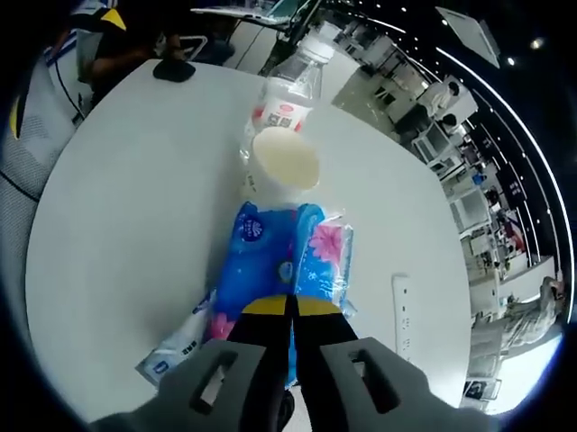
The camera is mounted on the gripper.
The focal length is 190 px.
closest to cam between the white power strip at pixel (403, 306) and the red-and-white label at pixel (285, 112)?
The red-and-white label

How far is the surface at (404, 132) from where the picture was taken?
2.742 meters

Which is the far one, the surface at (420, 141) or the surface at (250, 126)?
The surface at (420, 141)

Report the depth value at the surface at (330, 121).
0.406 meters

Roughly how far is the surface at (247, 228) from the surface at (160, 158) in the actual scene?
0.157 meters

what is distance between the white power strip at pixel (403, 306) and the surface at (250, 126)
0.366 meters

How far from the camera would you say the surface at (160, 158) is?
0.191 meters

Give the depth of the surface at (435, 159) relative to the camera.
1.917 meters

